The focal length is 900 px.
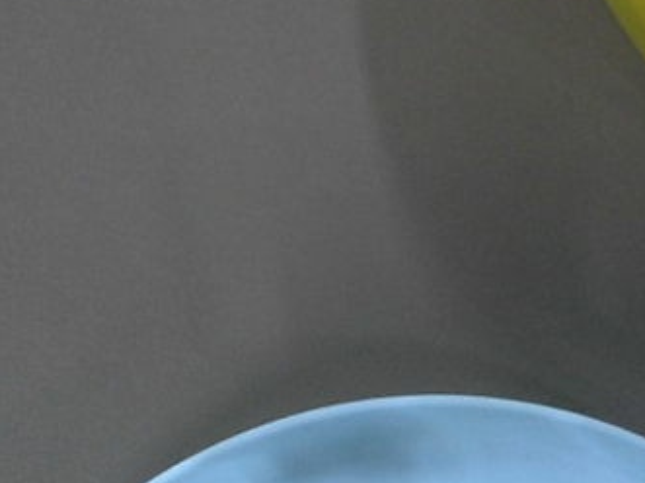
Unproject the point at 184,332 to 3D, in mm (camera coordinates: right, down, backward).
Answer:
(-27, 18, -178)

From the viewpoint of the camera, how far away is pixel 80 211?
0.177 metres

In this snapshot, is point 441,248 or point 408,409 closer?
point 408,409

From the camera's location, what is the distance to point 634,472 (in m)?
0.163

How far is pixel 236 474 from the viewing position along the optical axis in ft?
0.535

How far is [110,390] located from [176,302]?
2.1 centimetres

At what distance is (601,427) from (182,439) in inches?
3.11

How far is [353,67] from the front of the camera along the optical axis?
0.180m

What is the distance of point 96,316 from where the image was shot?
0.177 m

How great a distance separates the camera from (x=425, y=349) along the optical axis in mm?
180

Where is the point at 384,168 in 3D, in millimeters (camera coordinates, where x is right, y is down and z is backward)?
(12, -15, -180)

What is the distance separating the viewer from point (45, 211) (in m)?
0.177

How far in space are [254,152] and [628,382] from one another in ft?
0.289

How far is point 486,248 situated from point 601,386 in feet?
0.119

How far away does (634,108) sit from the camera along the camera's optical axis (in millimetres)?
182

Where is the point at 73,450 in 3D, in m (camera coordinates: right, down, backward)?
(-0.048, 0.041, -0.177)

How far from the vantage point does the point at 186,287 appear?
17.8 centimetres

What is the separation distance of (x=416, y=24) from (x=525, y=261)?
5.2cm

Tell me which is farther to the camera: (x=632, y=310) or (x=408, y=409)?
(x=632, y=310)
